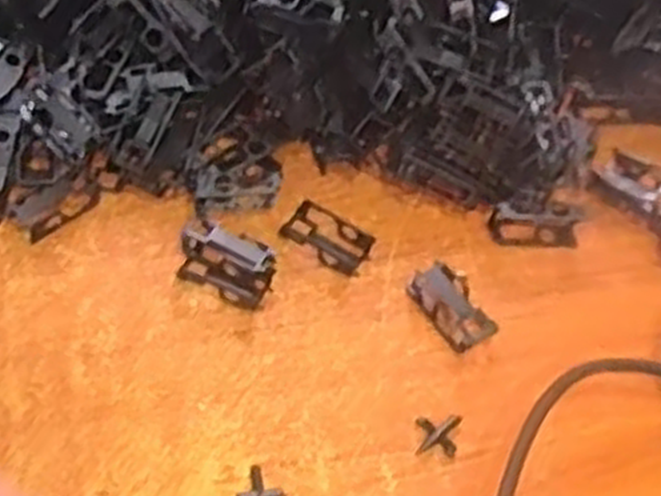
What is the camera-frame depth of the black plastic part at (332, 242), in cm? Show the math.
Edge pixels: (293, 212), (367, 260)
True span across the line of sight ≈ 3.9 cm
Apparent span = √((367 - 293)² + (260 - 212)²) = 88 px
Focal length ≈ 950 px
Distance from the camera = focal length · true span / apparent span = 950 · 3.9 / 88 = 42.1 cm
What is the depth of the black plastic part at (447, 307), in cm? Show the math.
Edge pixels: (421, 270), (480, 343)
True span across the line of sight ≈ 4.0 cm
Apparent span = √((480 - 421)² + (343 - 270)²) = 94 px
Distance from the camera = focal length · true span / apparent span = 950 · 4.0 / 94 = 40.4 cm
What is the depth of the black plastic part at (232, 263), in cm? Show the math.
Edge pixels: (179, 242), (271, 284)
True span across the line of sight ≈ 4.4 cm
Apparent span = √((271 - 179)² + (284 - 242)²) = 101 px
Distance from the camera = focal length · true span / apparent span = 950 · 4.4 / 101 = 41.4 cm
